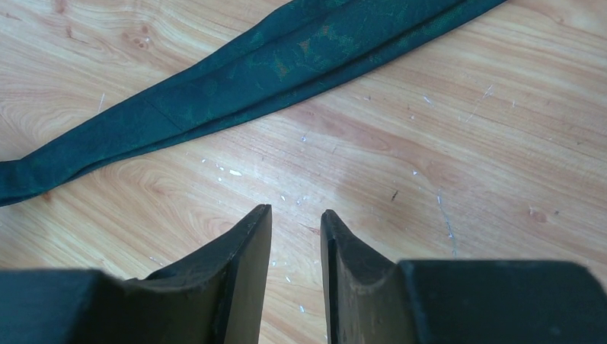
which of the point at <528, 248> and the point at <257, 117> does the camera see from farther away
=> The point at <257, 117>
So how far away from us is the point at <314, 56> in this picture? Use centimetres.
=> Around 18.1 centimeters
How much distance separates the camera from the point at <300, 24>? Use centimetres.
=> Around 18.5 centimeters
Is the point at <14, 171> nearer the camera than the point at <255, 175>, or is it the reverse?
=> The point at <255, 175>
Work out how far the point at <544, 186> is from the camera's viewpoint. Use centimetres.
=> Around 16.2 centimeters
